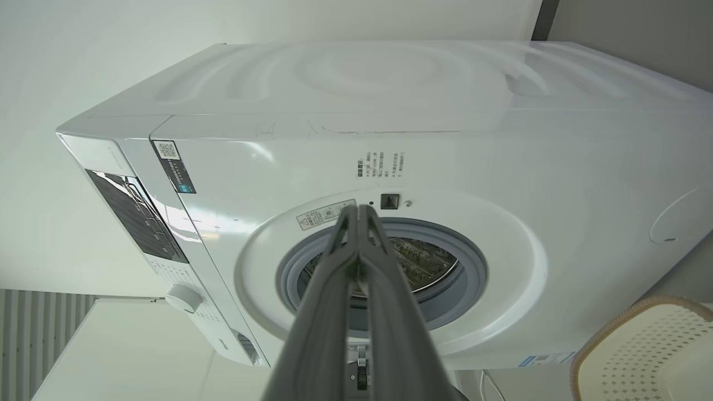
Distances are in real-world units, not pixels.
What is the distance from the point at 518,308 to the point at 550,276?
0.107 metres

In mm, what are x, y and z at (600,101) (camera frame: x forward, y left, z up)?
(322, -300, 117)

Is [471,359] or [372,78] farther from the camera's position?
[471,359]

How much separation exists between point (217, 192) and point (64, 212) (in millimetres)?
1246

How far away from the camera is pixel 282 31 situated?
73.0 cm

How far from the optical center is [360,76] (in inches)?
16.33

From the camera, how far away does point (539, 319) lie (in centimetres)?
48.5

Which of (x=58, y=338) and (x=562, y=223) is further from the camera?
(x=58, y=338)

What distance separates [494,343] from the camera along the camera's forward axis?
21.36 inches

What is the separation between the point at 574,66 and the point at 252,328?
0.760m

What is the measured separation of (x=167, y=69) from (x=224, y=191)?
304 millimetres

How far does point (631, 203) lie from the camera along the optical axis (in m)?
0.312

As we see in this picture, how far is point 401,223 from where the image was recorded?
0.358 meters

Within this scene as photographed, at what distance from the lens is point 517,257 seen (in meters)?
0.404

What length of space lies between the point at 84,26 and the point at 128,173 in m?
0.765

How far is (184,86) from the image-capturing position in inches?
14.59

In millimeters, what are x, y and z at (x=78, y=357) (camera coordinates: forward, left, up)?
(1175, 1265, -736)

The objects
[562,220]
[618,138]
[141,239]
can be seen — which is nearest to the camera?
[618,138]

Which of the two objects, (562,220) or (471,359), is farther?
(471,359)

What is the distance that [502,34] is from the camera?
0.736 m

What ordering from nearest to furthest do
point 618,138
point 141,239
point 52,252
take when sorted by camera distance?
point 618,138 → point 141,239 → point 52,252

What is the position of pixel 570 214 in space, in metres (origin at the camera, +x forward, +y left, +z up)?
(0.322, -0.259, -0.021)

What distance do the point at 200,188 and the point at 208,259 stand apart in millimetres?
132
